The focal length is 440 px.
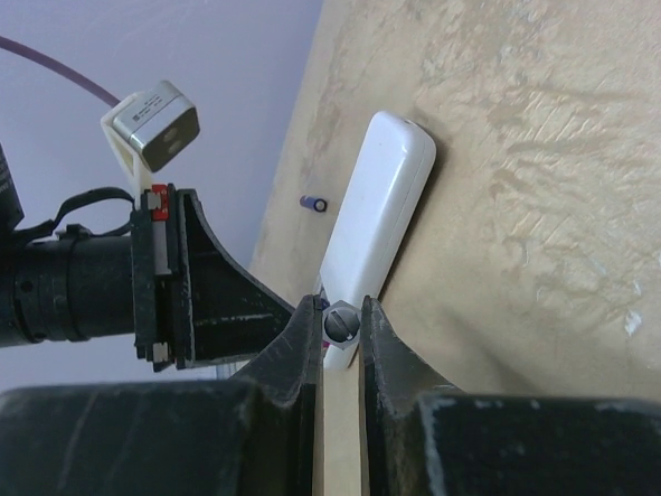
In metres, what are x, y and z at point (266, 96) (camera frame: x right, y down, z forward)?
(-0.074, -0.177, 0.519)

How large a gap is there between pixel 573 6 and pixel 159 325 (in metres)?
0.221

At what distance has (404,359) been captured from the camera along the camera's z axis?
0.091 m

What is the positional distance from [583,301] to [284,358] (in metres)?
0.080

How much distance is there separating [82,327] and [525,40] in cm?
24.5

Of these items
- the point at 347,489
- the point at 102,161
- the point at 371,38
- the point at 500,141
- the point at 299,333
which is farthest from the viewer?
the point at 102,161

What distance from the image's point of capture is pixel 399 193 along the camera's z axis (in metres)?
0.193

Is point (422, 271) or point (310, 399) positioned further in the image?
point (422, 271)

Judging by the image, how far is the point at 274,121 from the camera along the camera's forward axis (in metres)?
0.532

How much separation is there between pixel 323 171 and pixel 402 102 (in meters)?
0.122

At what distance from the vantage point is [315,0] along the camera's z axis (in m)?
0.489

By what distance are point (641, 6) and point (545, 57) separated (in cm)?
3.2

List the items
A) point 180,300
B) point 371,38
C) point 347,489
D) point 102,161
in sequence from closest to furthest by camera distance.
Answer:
point 347,489
point 180,300
point 371,38
point 102,161

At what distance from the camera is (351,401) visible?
22.8 centimetres

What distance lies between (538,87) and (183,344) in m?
0.202

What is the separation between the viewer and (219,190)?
0.554 meters

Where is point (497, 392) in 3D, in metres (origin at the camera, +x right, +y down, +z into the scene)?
(0.052, 0.045, 0.135)

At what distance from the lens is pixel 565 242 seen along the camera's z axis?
12.2cm

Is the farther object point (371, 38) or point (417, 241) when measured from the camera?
point (371, 38)

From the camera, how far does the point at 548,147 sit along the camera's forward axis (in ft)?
0.443

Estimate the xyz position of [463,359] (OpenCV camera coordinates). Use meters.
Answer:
(0.047, 0.039, 0.153)

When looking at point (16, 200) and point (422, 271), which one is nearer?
point (422, 271)

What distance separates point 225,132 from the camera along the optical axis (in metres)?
0.527
